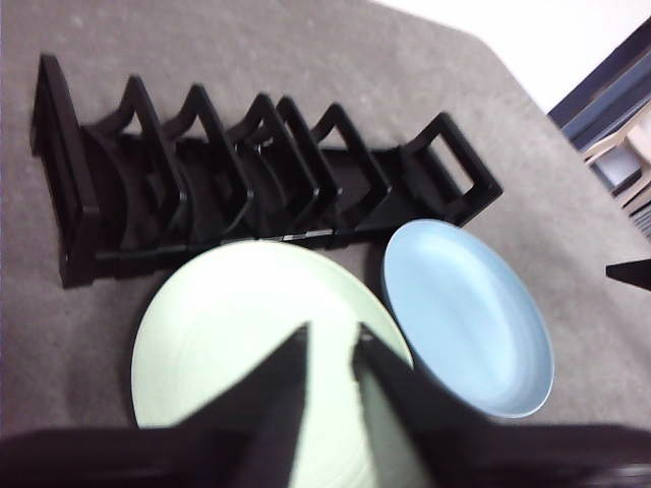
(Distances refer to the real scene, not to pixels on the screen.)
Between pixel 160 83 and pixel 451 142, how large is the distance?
0.305 meters

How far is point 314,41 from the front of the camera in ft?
2.057

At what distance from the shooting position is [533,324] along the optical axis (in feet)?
1.587

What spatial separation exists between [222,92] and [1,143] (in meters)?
0.205

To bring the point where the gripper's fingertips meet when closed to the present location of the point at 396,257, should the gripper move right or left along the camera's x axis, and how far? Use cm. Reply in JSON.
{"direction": "right", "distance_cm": 6.0}

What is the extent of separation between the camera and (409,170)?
1.725ft

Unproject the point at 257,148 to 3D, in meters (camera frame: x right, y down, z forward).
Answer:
(-0.065, -0.083, 0.398)

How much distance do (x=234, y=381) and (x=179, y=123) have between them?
193 mm

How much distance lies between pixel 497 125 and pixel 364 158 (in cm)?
49.7

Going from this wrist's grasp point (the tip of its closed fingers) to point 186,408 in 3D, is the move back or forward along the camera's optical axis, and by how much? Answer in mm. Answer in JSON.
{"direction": "forward", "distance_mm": 147}

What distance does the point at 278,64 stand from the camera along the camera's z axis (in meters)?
0.547

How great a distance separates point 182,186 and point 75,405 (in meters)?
0.133

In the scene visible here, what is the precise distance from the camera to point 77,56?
395mm

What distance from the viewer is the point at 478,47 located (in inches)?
39.92

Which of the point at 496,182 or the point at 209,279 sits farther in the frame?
the point at 496,182

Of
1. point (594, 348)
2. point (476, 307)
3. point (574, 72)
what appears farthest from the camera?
point (574, 72)

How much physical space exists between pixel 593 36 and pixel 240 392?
1.574 meters

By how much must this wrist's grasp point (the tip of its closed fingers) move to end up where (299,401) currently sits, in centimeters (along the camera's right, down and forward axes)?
(-0.8, 0.9, -2.6)

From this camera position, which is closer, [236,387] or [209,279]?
[236,387]

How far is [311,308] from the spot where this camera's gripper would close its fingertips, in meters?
0.235

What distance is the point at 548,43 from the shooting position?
1237 mm

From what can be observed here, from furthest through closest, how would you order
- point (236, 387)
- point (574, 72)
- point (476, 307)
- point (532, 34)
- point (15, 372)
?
point (574, 72)
point (532, 34)
point (476, 307)
point (15, 372)
point (236, 387)

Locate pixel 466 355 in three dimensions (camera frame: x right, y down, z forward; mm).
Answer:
(122, 102, 426)

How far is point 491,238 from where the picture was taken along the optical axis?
57.4 cm

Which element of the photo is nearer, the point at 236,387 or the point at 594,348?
the point at 236,387

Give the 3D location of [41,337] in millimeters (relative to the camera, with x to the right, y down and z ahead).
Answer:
(-164, 52, 260)

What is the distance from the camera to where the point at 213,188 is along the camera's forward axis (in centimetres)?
34.8
